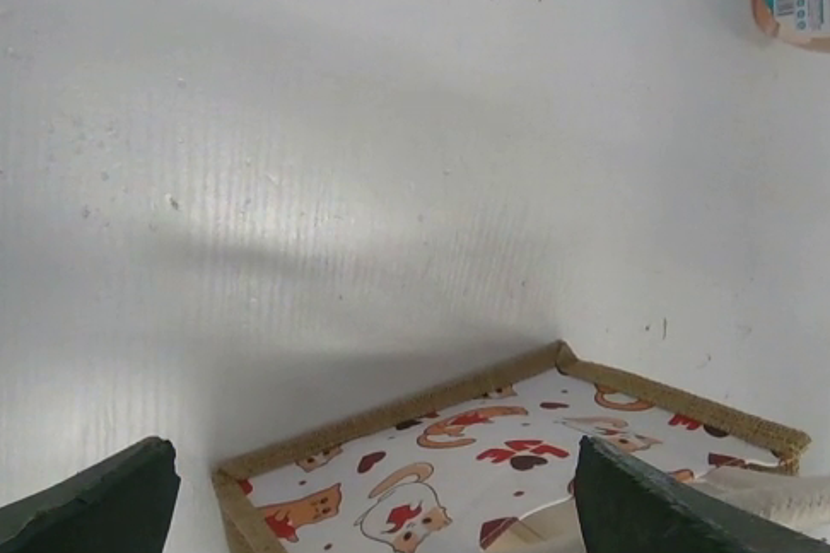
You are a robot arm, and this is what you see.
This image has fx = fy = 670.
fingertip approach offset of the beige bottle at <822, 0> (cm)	29.4
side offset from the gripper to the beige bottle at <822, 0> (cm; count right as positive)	+23.2
